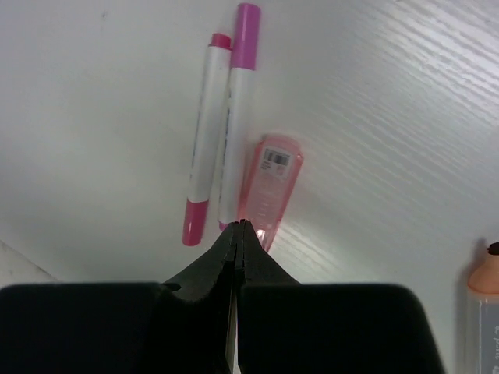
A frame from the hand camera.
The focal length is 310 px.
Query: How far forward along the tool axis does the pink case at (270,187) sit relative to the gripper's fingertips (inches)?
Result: 1.1 inches.
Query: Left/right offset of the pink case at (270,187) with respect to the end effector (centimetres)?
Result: Right: 1.6 centimetres.
